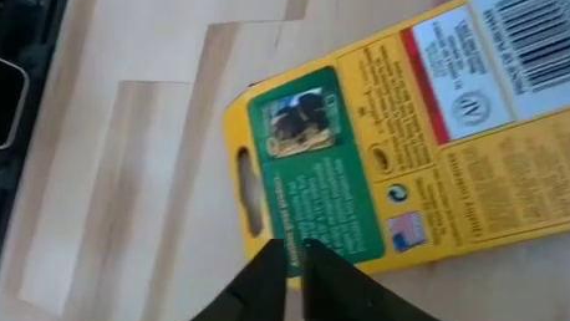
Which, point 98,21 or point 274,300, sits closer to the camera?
point 274,300

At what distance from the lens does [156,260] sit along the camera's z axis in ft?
0.510

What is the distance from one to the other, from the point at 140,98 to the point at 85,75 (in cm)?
4.2

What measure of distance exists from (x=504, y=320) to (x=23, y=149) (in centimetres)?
22.1

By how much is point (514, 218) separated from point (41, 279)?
0.628ft

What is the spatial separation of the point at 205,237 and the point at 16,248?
0.370ft

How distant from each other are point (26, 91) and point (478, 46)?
201 millimetres

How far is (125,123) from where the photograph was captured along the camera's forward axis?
0.178 m

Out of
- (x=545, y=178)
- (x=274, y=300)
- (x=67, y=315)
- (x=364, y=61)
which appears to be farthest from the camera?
(x=67, y=315)

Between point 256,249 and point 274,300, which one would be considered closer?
point 274,300

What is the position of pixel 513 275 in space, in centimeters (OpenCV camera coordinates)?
(6.1, 3.1, 11.0)

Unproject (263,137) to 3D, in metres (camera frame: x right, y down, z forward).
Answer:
(-0.008, -0.008, 0.137)

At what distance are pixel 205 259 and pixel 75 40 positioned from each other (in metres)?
0.141

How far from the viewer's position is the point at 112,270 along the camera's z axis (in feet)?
0.533

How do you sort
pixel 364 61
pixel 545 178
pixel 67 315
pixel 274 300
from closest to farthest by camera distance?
pixel 274 300 < pixel 545 178 < pixel 364 61 < pixel 67 315

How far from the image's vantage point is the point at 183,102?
0.551ft

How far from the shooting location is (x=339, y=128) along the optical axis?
0.127 metres

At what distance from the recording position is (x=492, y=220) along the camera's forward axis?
10.6 centimetres

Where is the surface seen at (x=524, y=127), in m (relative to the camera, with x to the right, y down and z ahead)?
(0.061, -0.008, 0.108)

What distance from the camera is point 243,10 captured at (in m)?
0.167

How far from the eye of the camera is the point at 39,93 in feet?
0.674

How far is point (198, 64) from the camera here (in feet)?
0.556

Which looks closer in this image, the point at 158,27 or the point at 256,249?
the point at 256,249
